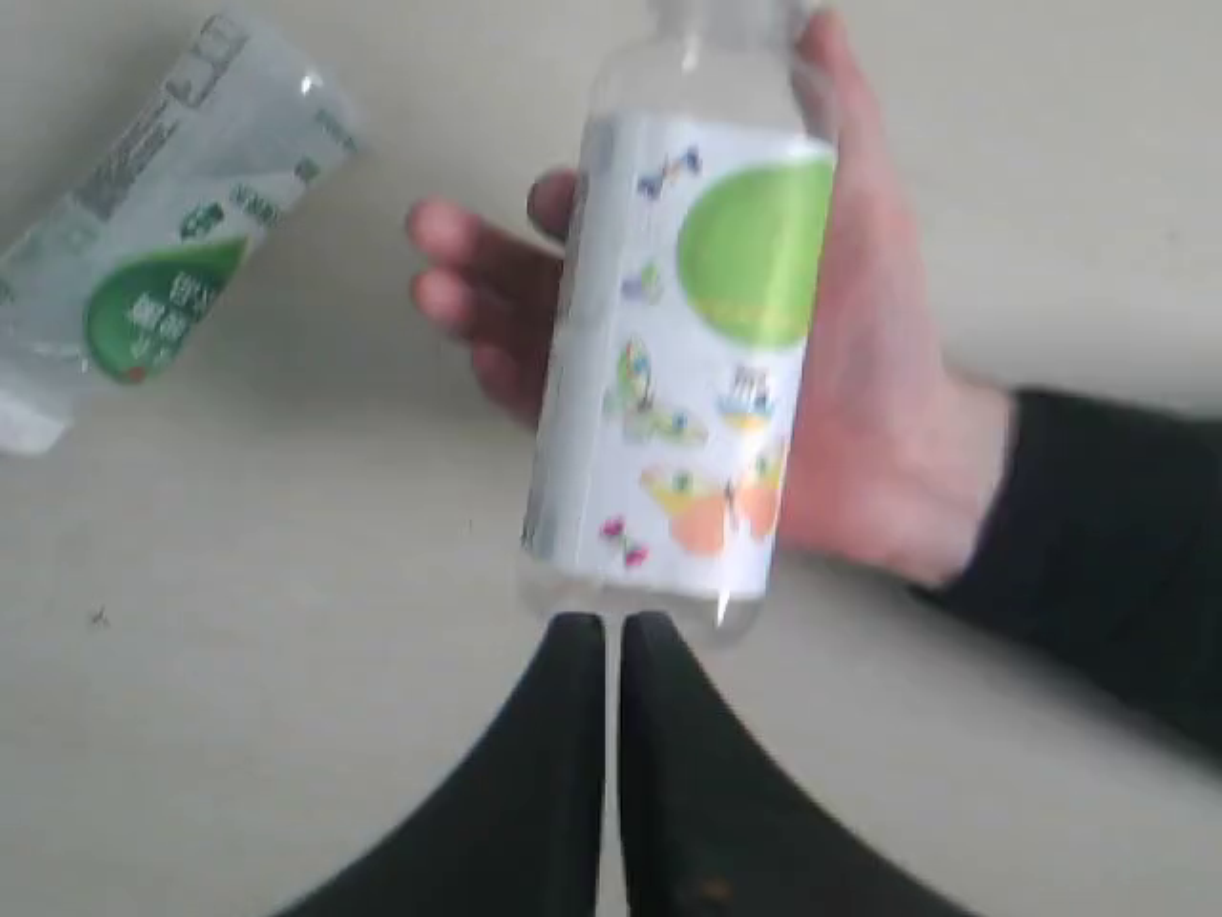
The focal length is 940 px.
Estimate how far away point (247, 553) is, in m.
0.365
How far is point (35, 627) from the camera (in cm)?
36.7
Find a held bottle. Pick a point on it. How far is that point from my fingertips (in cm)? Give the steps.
Where the fingertips would meet: at (604, 670), depth ≈ 12.0 cm
Held bottle: at (688, 325), depth ≈ 18.4 cm
Forward = object depth - fingertip depth = 18.4 - 12.0 = 6.4 cm
Right of the fingertips ≈ 1.6 cm
Down from the fingertips ≈ -5.0 cm
Distance = √(forward² + right² + down²) = √(6.4² + 1.6² + (-5.0)²) = 8.3 cm
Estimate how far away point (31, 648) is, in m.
0.367
